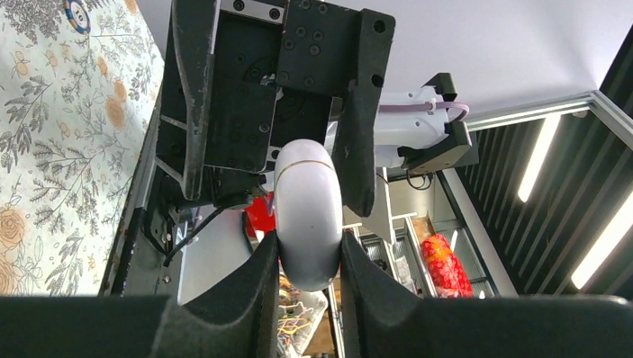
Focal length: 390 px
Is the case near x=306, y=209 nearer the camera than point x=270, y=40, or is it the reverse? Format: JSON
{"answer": "case near x=306, y=209"}
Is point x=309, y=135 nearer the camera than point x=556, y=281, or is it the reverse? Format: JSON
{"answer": "point x=309, y=135"}
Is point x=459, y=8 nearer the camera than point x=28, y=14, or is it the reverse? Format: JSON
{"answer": "point x=28, y=14"}
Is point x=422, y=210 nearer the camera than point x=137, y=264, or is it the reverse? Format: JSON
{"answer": "point x=137, y=264"}
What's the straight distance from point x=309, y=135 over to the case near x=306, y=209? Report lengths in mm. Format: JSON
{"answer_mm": 128}
